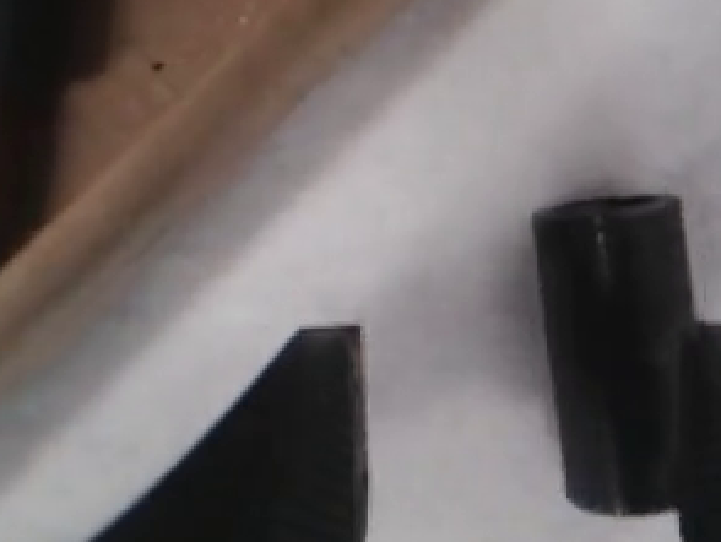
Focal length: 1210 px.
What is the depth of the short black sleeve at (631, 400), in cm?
13.7
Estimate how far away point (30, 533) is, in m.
0.15
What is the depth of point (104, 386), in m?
0.15
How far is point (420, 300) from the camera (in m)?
0.15
